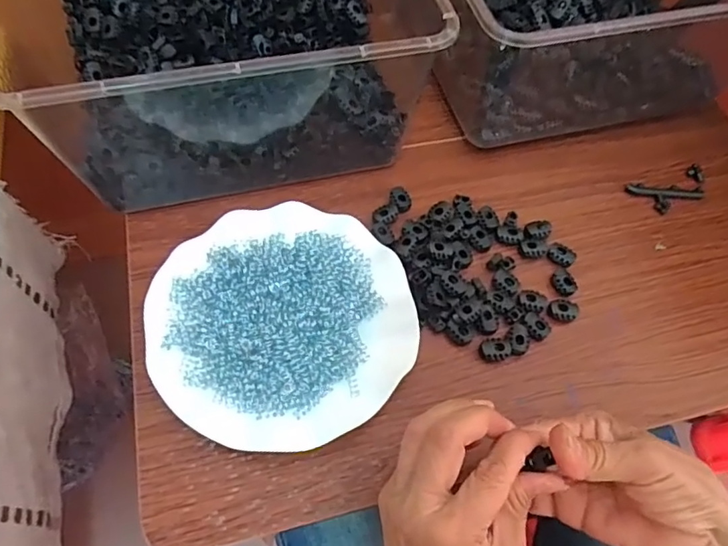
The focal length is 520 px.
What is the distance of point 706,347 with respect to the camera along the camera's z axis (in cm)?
40.2

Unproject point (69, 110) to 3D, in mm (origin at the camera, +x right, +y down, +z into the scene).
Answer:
(-235, -130, 420)

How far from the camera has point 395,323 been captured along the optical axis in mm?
378

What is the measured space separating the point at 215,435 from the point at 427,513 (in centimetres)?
14.5

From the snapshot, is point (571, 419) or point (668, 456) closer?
point (668, 456)

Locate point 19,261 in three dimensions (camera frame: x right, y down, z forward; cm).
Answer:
(-31.6, -1.0, 48.4)

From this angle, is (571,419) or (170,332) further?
(170,332)

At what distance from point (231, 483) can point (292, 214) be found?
20.0cm

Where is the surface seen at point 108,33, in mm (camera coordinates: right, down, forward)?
(-211, -198, 434)

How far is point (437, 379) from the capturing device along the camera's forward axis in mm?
381

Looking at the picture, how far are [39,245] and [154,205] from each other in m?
0.18

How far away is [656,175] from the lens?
0.48 meters

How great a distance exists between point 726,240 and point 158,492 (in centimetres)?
48.9

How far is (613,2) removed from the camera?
1.572ft

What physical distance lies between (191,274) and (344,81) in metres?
0.21

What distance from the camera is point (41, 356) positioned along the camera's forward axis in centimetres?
48.5

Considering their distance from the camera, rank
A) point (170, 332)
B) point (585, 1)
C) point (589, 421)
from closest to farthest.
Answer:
point (589, 421) < point (170, 332) < point (585, 1)

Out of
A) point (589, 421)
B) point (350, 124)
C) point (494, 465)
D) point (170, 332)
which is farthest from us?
point (350, 124)

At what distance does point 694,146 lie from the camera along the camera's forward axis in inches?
19.30

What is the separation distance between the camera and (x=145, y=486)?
0.34m

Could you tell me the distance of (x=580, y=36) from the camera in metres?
0.35

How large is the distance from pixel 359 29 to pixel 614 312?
329 mm
